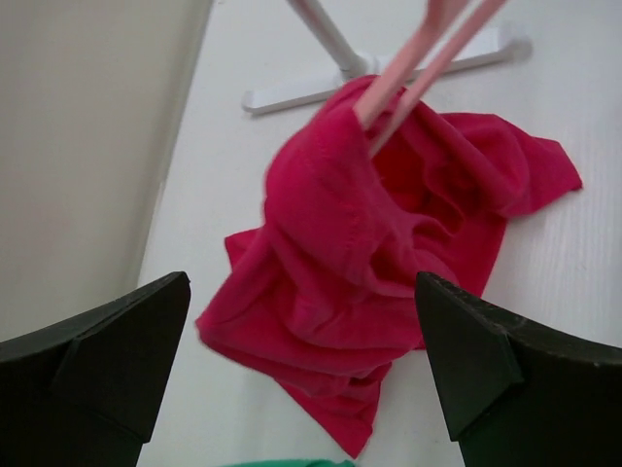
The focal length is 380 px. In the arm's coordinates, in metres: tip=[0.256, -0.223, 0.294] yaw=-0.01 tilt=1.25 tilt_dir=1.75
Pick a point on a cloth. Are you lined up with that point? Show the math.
Cloth: at (312, 310)
Going straight down, the gripper lands at: (355, 298)
Gap right in the picture ≈ -0.016 m
Gap up in the picture ≈ -0.007 m
Picture right, in the arm's axes = (cos(yaw), sin(yaw)) = (cos(-0.01), sin(-0.01)) = (1.000, -0.010)
Picture up, in the arm's axes = (-sin(yaw), cos(yaw)) = (0.010, 1.000)
Move = gap right · picture right + gap up · picture up = -0.016 · (1.000, -0.010) + (-0.007) · (0.010, 1.000) = (-0.016, -0.007) m
Goal = tip + move = (0.256, -0.223) + (-0.016, -0.007) = (0.240, -0.230) m
Distance to move = √((-0.016)² + (-0.007)²) = 0.017 m
Lined up (within 0.02 m)? 0.017 < 0.02, so yes
